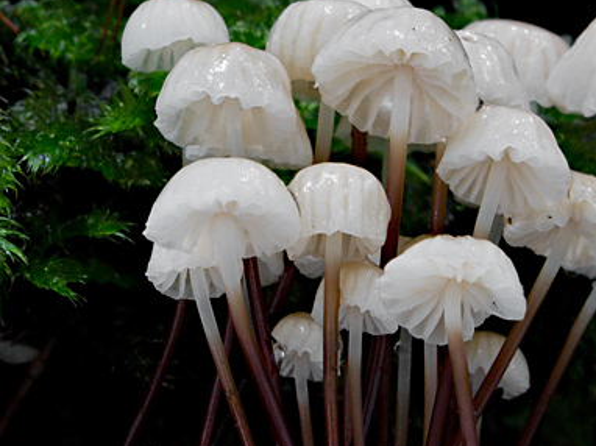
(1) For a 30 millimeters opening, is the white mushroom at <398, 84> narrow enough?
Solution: yes
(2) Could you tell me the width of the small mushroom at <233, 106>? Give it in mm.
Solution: 13
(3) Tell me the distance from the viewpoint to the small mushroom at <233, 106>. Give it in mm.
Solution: 108
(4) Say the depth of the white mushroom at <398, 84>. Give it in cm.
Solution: 10.9
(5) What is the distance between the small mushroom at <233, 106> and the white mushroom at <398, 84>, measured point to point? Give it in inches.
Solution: 0.5
